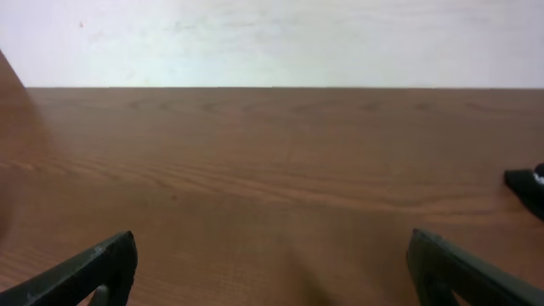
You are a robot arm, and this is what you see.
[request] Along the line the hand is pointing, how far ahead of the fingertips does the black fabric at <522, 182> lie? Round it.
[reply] 20 centimeters.
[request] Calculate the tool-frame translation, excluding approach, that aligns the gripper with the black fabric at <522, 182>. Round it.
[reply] Right: 29 centimeters; down: 9 centimeters.
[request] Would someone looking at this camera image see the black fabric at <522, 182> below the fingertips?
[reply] No.
